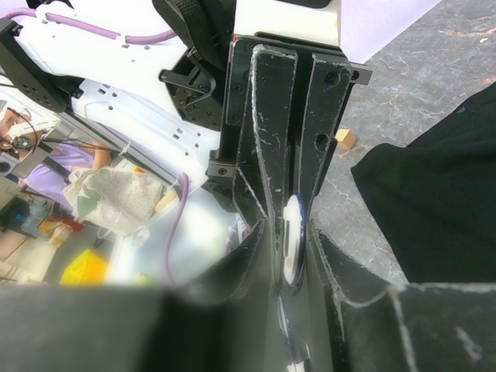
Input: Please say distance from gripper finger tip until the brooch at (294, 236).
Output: 0.5 in
